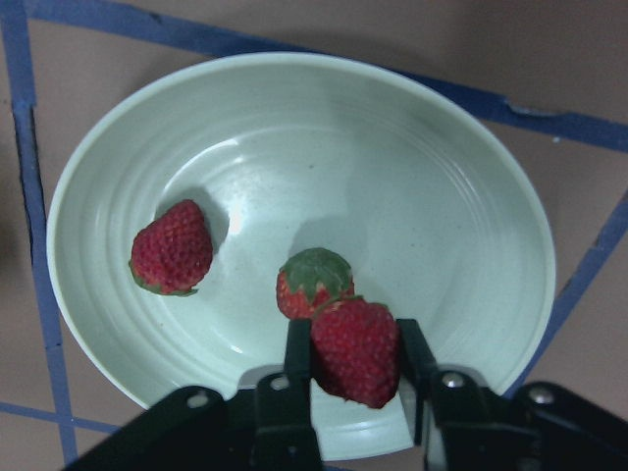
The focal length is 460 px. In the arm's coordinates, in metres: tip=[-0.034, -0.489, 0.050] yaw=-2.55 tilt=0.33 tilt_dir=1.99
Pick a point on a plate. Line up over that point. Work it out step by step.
Plate: pixel (299, 151)
Spot straight below the gripper: (355, 274)
Gap right in the picture ≈ -0.022 m
Gap up in the picture ≈ 0.056 m
Picture right, in the arm's axes = (cos(yaw), sin(yaw)) = (cos(-2.55), sin(-2.55)) = (-0.830, -0.558)
Picture up, in the arm's axes = (-sin(yaw), cos(yaw)) = (0.558, -0.830)
Move = gap right × picture right + gap up × picture up = -0.022 × (-0.830, -0.558) + 0.056 × (0.558, -0.830) = (0.050, -0.034) m
Goal = tip + move = (-0.034, -0.489) + (0.050, -0.034) = (0.016, -0.523) m
Length of the move = √(0.050² + (-0.034)²) = 0.060 m
Lined up to begin with (within 0.02 m)? 0.060 ≥ 0.02, so no
